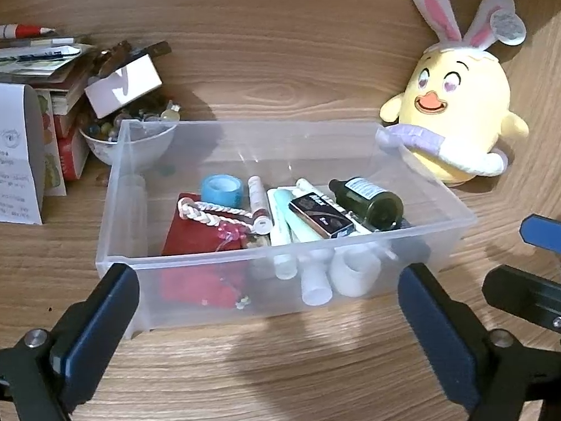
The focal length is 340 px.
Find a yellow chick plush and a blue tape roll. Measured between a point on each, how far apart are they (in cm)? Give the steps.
Yellow chick plush: at (458, 120), depth ≈ 33.4 cm
Blue tape roll: at (222, 189), depth ≈ 30.3 cm
Offset in the image plane ≈ 26.2 cm
Depth offset = 33.4 − 30.3 = 3.1 cm
Total distance = √(offset in the image plane² + depth offset²) = √(26.2² + 3.1²) = 26.4 cm
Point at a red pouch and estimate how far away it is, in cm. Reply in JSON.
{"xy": [208, 231], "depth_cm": 25.4}
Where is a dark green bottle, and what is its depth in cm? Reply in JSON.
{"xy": [367, 198], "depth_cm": 27.2}
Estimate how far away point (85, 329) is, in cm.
7.2
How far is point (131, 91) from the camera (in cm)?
29.8
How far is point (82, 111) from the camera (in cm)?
30.1
